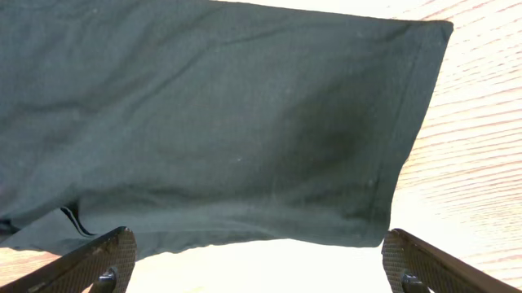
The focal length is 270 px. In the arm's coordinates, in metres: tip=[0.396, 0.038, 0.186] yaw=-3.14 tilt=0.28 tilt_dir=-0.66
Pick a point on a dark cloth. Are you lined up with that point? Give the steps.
Dark cloth: pixel (210, 120)
Spot straight below the gripper: (300, 132)
Gap right in the image ≈ -0.100 m
Gap up in the image ≈ 0.007 m
Image right, in the arm's axes = (cos(yaw), sin(yaw)) = (cos(-3.14), sin(-3.14)) = (-1.000, -0.002)
Image up, in the arm's axes = (-sin(yaw), cos(yaw)) = (0.002, -1.000)
Move = gap right * image right + gap up * image up = -0.100 * (-1.000, -0.002) + 0.007 * (0.002, -1.000) = (0.100, -0.007) m
Target = tip + move = (0.396, 0.038) + (0.100, -0.007) = (0.496, 0.031) m
Distance to move = sqrt(0.100^2 + (-0.007)^2) = 0.100 m
Lined up (within 0.02 m)? 0.100 >= 0.02, so no
